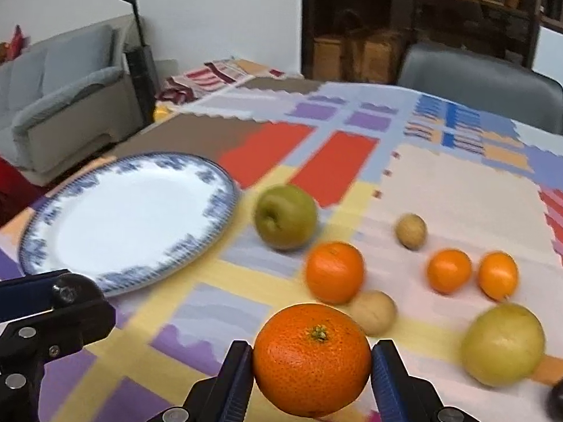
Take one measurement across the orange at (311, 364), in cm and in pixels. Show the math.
Actual size ~ 3.8 cm
Edges: (311, 303), (311, 417)
Size in pixels = 417 - 303 = 114 px
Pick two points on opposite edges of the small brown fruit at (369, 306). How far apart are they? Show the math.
Actual size ~ 2.7 cm
Edges: (359, 294), (388, 328)
Size in pixels = sqrt((388 - 359)**2 + (328 - 294)**2) = 45 px
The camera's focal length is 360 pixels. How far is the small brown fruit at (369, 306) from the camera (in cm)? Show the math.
Depth = focal length * actual size / size in pixels = 360 * 2.7 / 45 = 21.6 cm
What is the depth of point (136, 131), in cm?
198.9
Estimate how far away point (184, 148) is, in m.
0.411
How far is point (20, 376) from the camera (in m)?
0.076
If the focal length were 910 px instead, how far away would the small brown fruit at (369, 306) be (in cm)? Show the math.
Depth = focal length * actual size / size in pixels = 910 * 2.7 / 45 = 54.6 cm
